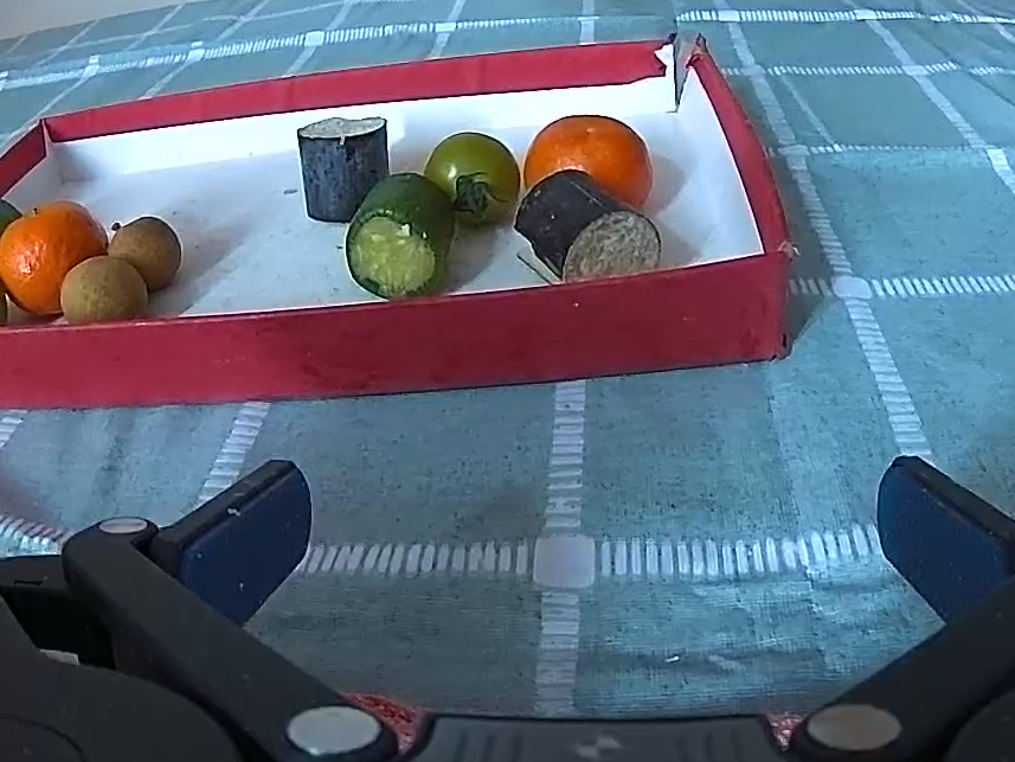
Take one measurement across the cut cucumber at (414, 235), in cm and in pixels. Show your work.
Actual size ≈ 3.4 cm
Edges: (347, 235), (453, 235)
Size in the image = 453 - 347 = 106 px
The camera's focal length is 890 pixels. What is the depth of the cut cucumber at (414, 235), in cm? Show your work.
Depth = focal length × actual size / size in the image = 890 × 3.4 / 106 = 28.5 cm
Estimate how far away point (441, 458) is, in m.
0.222
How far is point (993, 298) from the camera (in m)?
0.269
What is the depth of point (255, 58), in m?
0.537
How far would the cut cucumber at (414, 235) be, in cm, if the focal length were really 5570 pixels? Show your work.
Depth = focal length × actual size / size in the image = 5570 × 3.4 / 106 = 178.7 cm
